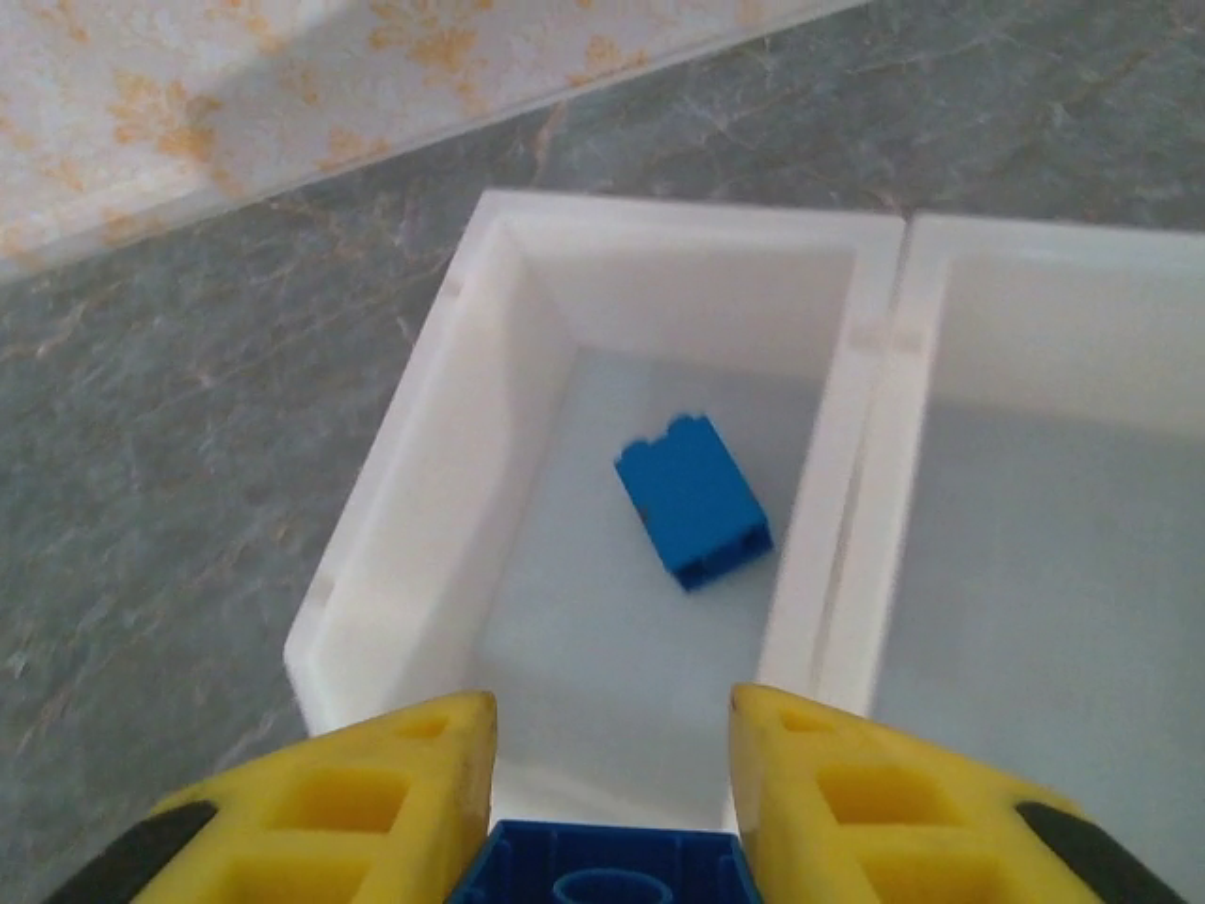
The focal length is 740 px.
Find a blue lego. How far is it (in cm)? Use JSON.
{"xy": [575, 857], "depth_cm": 7.7}
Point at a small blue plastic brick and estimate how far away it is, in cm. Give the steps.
Location: (701, 513)
Edges: (658, 439), (731, 569)
Size in pixels = sqrt((731 - 658)**2 + (569 - 439)**2) = 149 px
True size ~ 4.5 cm
Depth = focal length * true size / size in pixels = 740 * 4.5 / 149 = 22.3 cm
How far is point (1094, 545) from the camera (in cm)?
20.6
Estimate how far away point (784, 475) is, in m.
0.239
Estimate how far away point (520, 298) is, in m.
0.228
